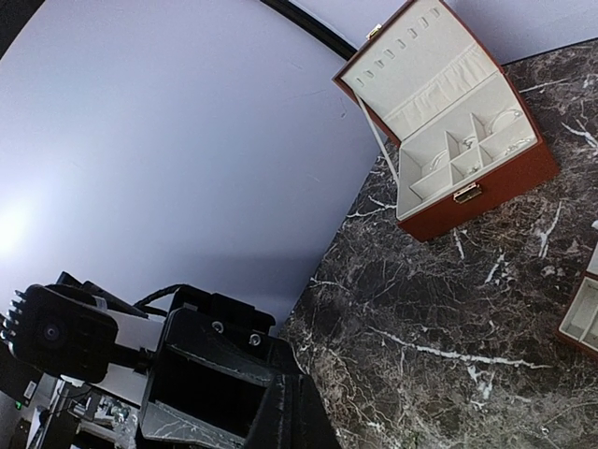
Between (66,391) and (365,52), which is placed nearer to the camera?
(365,52)

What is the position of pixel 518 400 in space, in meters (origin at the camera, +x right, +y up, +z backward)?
(0.208, -0.160, -0.210)

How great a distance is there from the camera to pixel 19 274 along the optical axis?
545 mm

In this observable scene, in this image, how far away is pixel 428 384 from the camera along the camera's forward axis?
1.019 ft

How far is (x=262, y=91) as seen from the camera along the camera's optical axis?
68.9 cm

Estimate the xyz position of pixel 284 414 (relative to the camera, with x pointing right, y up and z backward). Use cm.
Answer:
(-0.1, -4.7, -7.0)

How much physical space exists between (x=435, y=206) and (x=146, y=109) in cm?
59.3

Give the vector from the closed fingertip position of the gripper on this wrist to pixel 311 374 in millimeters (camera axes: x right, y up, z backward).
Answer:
(36, -204, -417)

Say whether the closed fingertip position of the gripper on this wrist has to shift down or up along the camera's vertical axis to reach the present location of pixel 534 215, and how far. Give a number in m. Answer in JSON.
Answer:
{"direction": "up", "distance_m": 0.063}

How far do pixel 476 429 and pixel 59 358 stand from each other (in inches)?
13.19

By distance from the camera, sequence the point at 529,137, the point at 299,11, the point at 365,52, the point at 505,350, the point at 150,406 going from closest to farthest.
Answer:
the point at 150,406
the point at 505,350
the point at 529,137
the point at 365,52
the point at 299,11

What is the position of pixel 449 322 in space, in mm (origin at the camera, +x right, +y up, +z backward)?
(188, -114, -334)

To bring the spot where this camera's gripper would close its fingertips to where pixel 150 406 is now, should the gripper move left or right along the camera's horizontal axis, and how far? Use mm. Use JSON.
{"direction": "left", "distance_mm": 66}

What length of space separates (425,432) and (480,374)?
86mm

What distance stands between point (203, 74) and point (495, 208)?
24.70 inches

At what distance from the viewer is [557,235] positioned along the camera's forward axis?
0.26 metres

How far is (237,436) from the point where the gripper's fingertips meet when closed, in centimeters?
2.9

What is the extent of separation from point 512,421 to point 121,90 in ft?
2.74

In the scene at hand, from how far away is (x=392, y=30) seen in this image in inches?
16.51

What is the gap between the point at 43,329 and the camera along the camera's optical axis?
0.351 feet

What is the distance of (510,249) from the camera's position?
307mm

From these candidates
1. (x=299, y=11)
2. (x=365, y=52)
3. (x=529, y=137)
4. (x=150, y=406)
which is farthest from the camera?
(x=299, y=11)

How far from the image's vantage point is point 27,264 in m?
0.55

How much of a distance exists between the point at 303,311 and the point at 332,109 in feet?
1.56

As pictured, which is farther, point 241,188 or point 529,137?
point 241,188

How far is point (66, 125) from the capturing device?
558 millimetres

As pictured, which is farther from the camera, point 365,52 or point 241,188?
point 241,188
